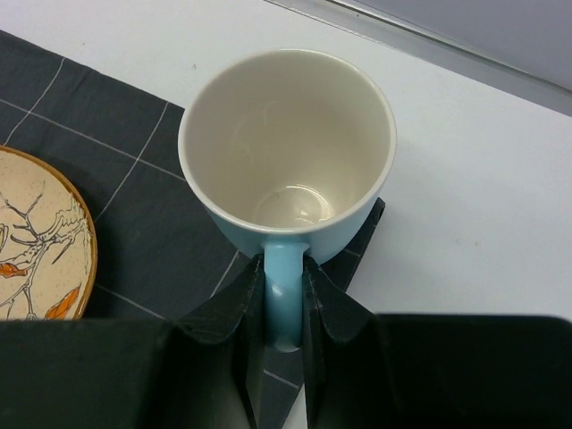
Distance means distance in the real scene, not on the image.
I'd like to know the distance between the spot at pixel (89,90) and the spot at pixel (217,234). about 16 cm
What's the depth to the mug @ (286,142)? about 18 cm
Compute the depth of the spot at pixel (556,252) in camera coordinates. about 24 cm
Am I right that the spot at pixel (208,54) is closer to the camera than the spot at pixel (217,234), or not? no
